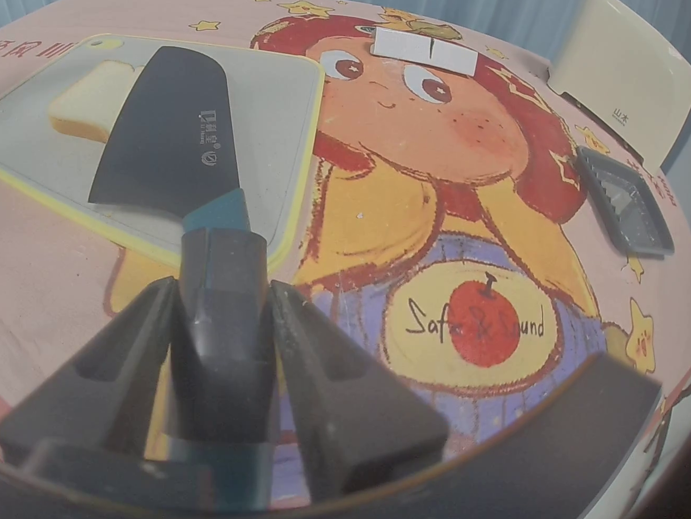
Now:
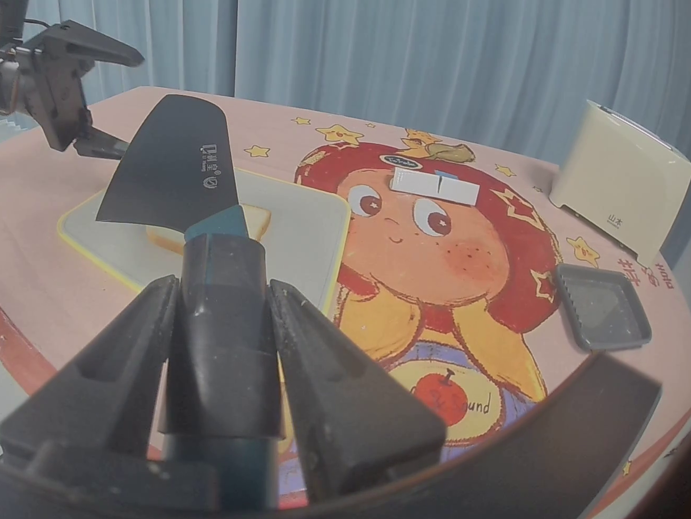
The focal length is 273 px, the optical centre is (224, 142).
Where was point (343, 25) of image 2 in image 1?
out of view
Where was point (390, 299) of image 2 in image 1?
[392, 174]
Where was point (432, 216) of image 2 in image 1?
[427, 82]
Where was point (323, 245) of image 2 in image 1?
[291, 110]
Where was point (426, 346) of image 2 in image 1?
[453, 241]
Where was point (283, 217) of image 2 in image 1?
[235, 83]
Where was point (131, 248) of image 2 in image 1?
[32, 143]
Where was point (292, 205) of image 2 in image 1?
[247, 69]
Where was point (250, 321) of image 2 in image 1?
on the gripper
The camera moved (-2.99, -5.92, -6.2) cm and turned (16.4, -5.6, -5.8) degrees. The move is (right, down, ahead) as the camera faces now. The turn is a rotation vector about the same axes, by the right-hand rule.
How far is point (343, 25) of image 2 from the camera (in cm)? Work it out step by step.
In image 1: out of view, so can't triangulate
Estimated depth ≈ 87.4 cm
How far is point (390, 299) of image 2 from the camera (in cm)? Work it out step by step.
In image 1: (392, 174)
Lens distortion: too large to triangulate
Estimated depth ≈ 17.7 cm
